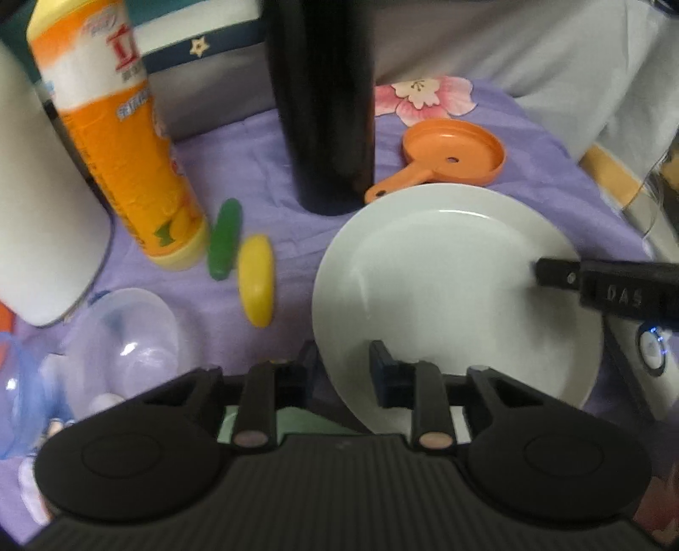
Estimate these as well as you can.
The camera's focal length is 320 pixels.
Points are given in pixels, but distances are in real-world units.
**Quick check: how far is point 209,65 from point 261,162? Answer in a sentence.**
Point 261,162 lies at a distance from point 209,65 of about 10.9 cm.

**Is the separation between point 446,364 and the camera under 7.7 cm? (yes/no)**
no

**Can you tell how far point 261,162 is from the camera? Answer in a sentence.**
The distance from the camera to point 261,162 is 28.1 cm.

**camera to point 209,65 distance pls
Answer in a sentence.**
By my estimate, point 209,65 is 19.3 cm from the camera.

